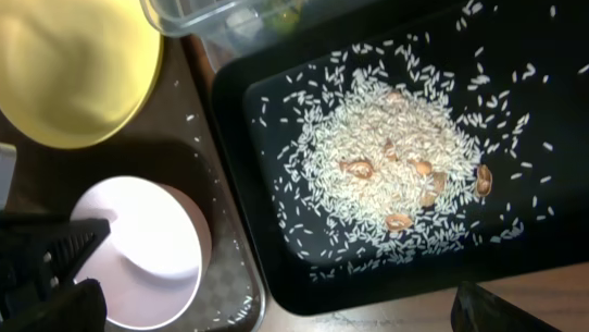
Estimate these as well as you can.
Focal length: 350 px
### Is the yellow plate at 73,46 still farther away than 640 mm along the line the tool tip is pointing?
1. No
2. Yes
1

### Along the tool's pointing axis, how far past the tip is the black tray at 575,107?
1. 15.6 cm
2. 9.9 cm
1

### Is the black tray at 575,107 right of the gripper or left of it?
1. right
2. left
1

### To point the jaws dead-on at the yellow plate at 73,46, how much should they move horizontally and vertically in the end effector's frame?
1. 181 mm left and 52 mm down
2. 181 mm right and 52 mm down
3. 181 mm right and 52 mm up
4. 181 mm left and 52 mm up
4

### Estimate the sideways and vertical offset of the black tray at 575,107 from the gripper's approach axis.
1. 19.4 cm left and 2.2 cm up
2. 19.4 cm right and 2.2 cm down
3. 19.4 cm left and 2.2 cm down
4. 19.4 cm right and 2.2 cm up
4

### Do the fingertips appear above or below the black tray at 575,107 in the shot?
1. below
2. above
1

